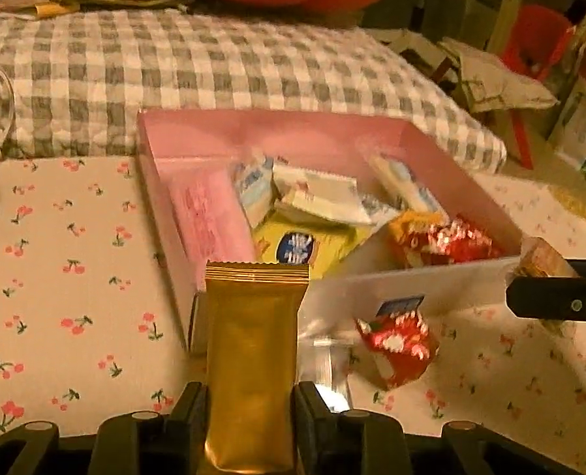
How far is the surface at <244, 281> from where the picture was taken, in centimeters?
The surface at <244, 281> sits about 15.9 cm away.
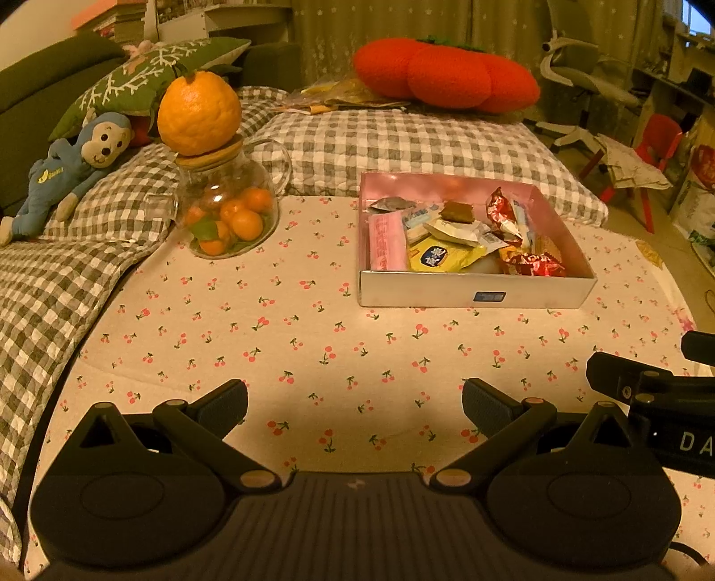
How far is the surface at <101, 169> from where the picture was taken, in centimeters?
The surface at <101, 169> sits about 45.2 cm away.
